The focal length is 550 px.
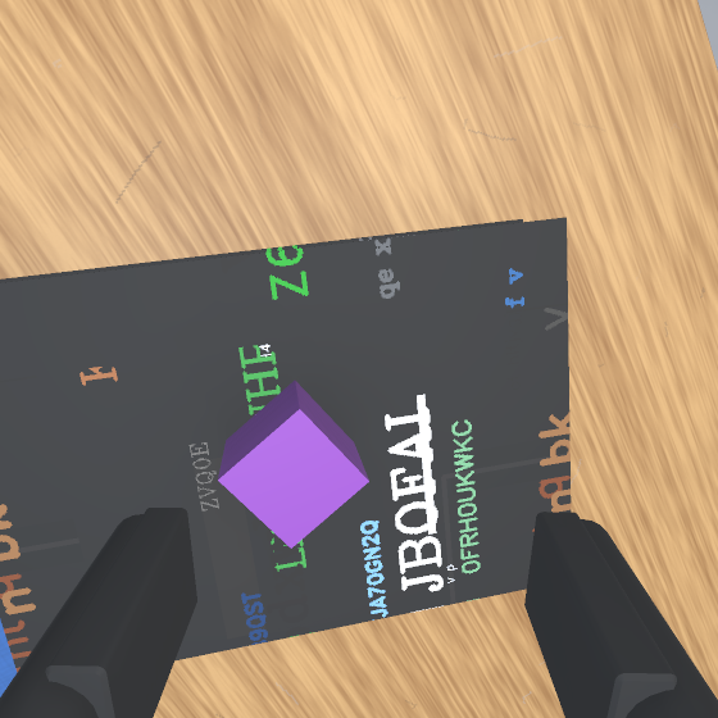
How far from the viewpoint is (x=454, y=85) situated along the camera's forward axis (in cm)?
18.7

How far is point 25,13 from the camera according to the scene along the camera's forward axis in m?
0.16

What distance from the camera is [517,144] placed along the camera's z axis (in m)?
0.20

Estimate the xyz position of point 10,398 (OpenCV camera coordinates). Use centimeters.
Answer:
(-9.9, 1.1, 15.8)

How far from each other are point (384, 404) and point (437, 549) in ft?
0.19

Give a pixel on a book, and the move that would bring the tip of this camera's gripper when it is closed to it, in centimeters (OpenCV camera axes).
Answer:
(218, 348), offset (-4.2, -3.5, 7.5)

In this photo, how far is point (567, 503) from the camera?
7.66 inches

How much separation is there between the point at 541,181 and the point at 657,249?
0.180 feet

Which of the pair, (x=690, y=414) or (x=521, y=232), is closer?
(x=521, y=232)

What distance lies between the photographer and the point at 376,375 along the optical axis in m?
0.17

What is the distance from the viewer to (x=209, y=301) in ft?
0.53

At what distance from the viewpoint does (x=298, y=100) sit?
0.18 m

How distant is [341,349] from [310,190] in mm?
58

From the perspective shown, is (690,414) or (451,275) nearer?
(451,275)

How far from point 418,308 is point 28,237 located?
0.416 ft

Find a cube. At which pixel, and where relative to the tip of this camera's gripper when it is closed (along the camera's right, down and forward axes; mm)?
[291,466], offset (-18, -4, 57)

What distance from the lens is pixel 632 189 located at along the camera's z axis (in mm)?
205

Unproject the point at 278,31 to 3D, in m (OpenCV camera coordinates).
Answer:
(-0.025, -0.104, 0.175)
